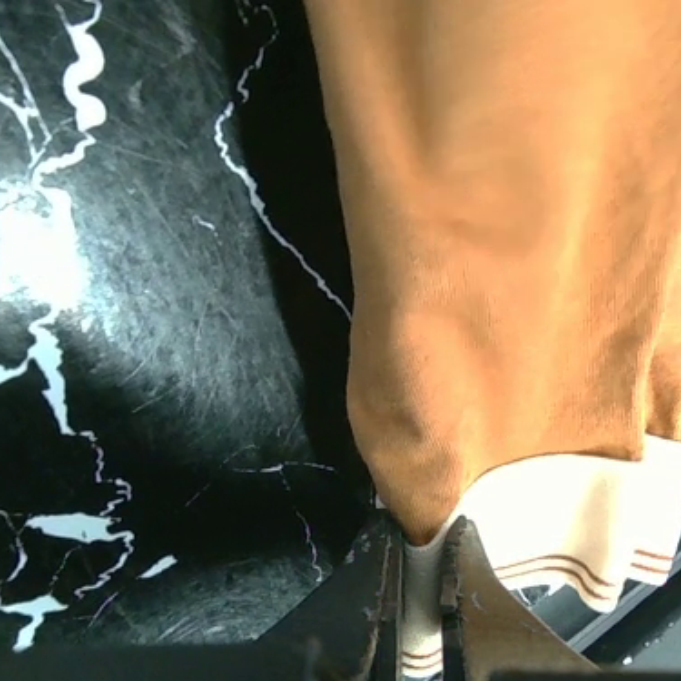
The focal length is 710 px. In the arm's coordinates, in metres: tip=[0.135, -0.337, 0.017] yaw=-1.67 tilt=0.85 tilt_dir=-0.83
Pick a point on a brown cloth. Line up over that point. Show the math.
Brown cloth: pixel (525, 140)
Going straight down, the gripper lands at: (398, 518)
Error right in the picture: about 0.008 m
Error up in the picture: about 0.077 m
Picture right, in the arm's axes = (cos(yaw), sin(yaw)) = (cos(-1.67), sin(-1.67)) = (-0.099, -0.995)
Picture up, in the arm's axes = (-sin(yaw), cos(yaw)) = (0.995, -0.099)
Move = error right * picture right + error up * picture up = 0.008 * (-0.099, -0.995) + 0.077 * (0.995, -0.099) = (0.076, -0.016) m
Target = tip + move = (0.135, -0.337) + (0.076, -0.016) = (0.211, -0.353) m
Length of the move = sqrt(0.076^2 + (-0.016)^2) = 0.078 m
Lined up to begin with (within 0.02 m)? 0.078 >= 0.02, so no
